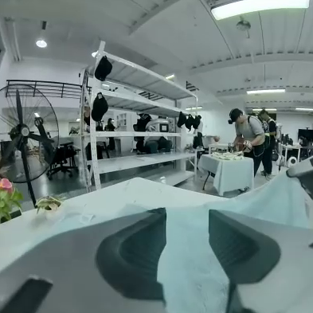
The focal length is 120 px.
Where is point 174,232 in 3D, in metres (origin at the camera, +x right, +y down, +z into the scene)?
(0.034, 0.183, 0.259)

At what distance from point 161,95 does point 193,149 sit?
134.0 centimetres

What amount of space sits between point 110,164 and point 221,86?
437.3 cm

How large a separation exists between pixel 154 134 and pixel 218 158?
0.967 m

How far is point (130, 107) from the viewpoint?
1876 mm

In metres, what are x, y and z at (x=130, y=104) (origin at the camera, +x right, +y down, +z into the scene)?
(-0.387, -0.718, 1.644)

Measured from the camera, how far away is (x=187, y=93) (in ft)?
6.901

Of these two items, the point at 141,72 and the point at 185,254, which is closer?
the point at 185,254

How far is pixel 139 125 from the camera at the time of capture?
2.966 m

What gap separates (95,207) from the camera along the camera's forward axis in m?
0.386

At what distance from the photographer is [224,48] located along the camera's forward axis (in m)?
1.660

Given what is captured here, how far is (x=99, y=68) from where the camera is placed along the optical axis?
3.307 feet

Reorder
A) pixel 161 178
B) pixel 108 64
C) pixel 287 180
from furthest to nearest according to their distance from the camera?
pixel 161 178 → pixel 108 64 → pixel 287 180

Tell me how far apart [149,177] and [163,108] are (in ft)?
4.194

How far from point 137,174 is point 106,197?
78.85 inches

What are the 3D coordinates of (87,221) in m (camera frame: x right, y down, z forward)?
(-0.202, 0.180, 0.310)

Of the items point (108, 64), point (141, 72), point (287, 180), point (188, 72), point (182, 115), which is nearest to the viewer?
point (287, 180)

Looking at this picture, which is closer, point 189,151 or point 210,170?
point 210,170

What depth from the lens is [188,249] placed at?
8.05 inches

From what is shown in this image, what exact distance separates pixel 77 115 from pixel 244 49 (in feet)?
23.123

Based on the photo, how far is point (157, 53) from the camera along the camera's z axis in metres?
2.061

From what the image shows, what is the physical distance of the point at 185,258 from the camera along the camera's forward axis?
0.606 feet

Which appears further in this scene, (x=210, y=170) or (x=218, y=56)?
(x=218, y=56)
